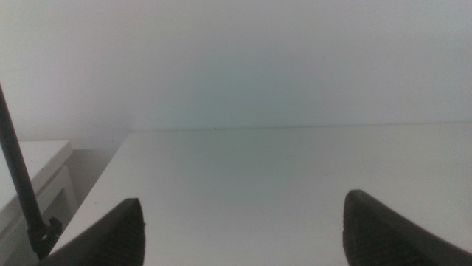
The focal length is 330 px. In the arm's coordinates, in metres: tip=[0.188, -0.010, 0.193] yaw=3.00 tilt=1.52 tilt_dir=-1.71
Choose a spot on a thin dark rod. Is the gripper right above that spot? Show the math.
Thin dark rod: pixel (18, 177)
Spot straight below the gripper: below the image
Offset right in the image ≈ -0.289 m
Offset up in the image ≈ 0.280 m
Image right, in the arm's axes = (cos(yaw), sin(yaw)) = (cos(3.00), sin(3.00)) = (-0.990, 0.141)
Image up, in the arm's axes = (-sin(yaw), cos(yaw)) = (-0.141, -0.990)
Move = offset right × image right + offset up × image up = -0.289 × (-0.990, 0.141) + 0.280 × (-0.141, -0.990) = (0.247, -0.318) m
Target = tip + move = (0.188, -0.010) + (0.247, -0.318) = (0.435, -0.328) m
Distance to move = √(0.247² + (-0.318)²) = 0.403 m
Lined up (within 0.02 m)? 0.403 ≥ 0.02, so no
